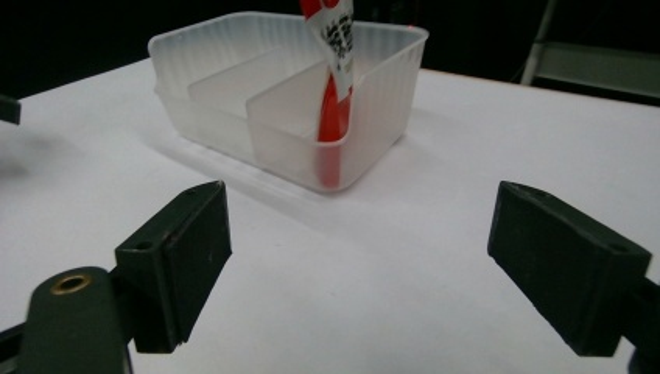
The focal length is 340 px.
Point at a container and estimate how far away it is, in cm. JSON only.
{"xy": [374, 100], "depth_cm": 24.1}
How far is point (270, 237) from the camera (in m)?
0.240
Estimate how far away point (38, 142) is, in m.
0.366
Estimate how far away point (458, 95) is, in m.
0.395
